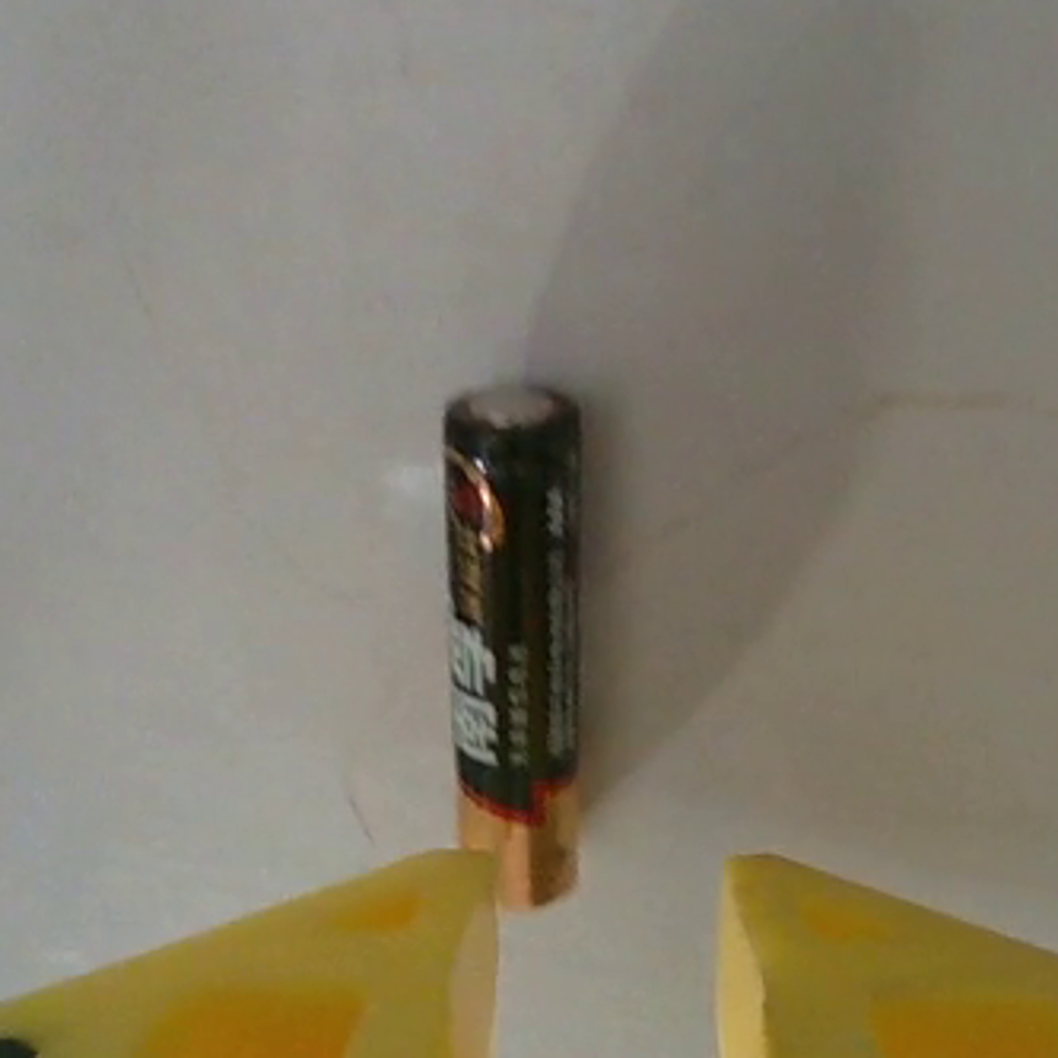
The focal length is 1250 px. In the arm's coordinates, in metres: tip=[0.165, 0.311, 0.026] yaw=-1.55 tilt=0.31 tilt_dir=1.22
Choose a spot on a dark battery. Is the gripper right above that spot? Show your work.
Dark battery: pixel (509, 640)
Spot straight below the gripper: (653, 813)
Gap right in the image ≈ -0.010 m
Gap up in the image ≈ 0.018 m
Image right, in the arm's axes = (cos(yaw), sin(yaw)) = (cos(-1.55), sin(-1.55)) = (0.021, -1.000)
Image up, in the arm's axes = (-sin(yaw), cos(yaw)) = (1.000, 0.021)
Move = gap right × image right + gap up × image up = -0.010 × (0.021, -1.000) + 0.018 × (1.000, 0.021) = (0.018, 0.010) m
Target = tip + move = (0.165, 0.311) + (0.018, 0.010) = (0.183, 0.321) m
Distance to move = √(0.018² + 0.010²) = 0.021 m
Lined up (within 0.02 m)? 0.021 ≥ 0.02, so no
